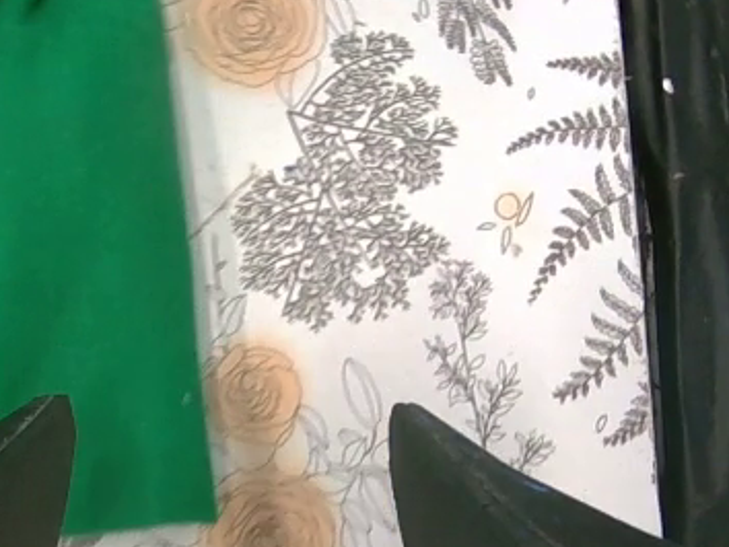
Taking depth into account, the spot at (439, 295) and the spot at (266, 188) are 0.06 m apart.
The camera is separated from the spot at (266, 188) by 0.23 m.
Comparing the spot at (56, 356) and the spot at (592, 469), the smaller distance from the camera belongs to the spot at (56, 356).
